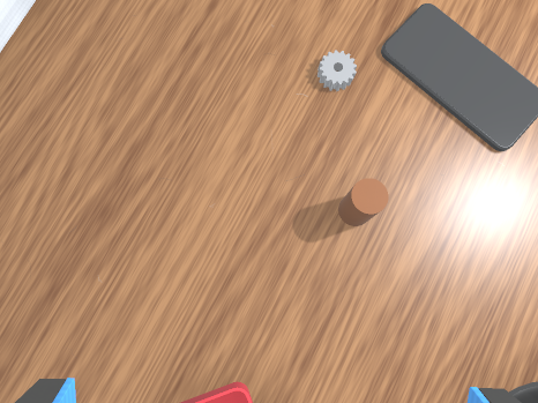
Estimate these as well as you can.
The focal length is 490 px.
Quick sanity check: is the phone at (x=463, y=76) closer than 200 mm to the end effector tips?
Nope
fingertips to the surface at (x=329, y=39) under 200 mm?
Nope
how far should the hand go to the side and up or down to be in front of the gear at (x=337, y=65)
77 mm right, 99 mm up
